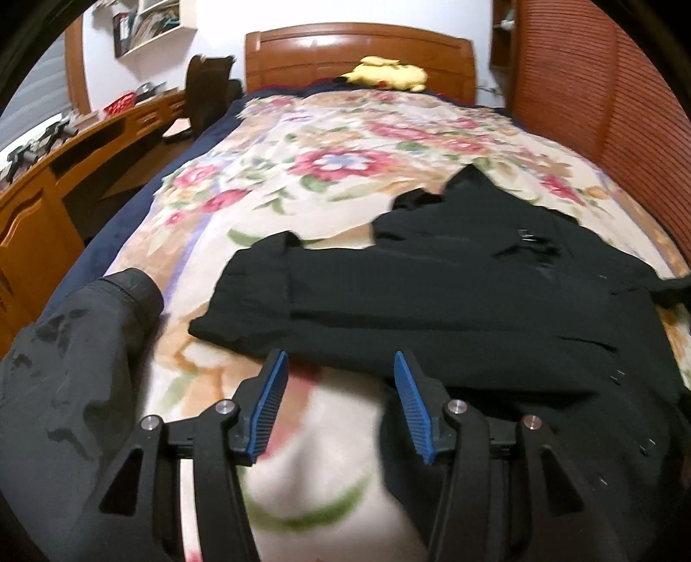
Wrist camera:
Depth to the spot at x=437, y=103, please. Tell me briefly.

41.6 inches or so.

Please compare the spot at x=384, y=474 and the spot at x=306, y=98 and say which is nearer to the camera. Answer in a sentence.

I'd say the spot at x=384, y=474.

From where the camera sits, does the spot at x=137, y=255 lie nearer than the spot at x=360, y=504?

No

